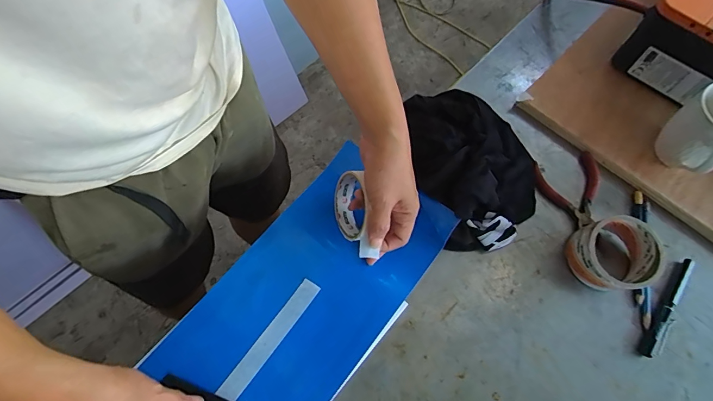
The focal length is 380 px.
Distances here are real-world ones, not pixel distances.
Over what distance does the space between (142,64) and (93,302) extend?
1204 mm

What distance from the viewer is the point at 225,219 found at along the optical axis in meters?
1.26

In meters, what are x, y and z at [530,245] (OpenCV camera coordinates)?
(0.231, 0.060, 0.500)

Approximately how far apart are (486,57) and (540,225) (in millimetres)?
304

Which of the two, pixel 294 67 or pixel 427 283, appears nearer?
pixel 427 283

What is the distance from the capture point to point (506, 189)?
19.28 inches

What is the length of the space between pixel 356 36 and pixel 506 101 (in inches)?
13.21

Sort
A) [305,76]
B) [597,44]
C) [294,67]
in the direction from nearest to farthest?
[597,44] → [294,67] → [305,76]

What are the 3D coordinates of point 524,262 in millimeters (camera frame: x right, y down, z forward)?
(220, 81, 493)

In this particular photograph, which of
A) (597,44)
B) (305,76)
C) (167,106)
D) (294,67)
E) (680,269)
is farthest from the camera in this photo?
(305,76)

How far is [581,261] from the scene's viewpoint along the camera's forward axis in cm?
45.3

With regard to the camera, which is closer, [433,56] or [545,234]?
[545,234]

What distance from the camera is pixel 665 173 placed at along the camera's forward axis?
0.51m

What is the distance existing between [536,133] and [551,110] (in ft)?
0.13

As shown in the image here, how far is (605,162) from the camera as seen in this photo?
20.90 inches

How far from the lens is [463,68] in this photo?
1.55 meters

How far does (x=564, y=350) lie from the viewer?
1.464 ft

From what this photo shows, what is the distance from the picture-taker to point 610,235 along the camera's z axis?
0.49 metres

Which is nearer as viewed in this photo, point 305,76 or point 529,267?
point 529,267

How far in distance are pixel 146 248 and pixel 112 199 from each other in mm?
114

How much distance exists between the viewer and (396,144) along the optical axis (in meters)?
0.40

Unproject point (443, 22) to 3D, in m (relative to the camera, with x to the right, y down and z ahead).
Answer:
(0.378, -0.779, 1.644)

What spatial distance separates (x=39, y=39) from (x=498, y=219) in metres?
0.47
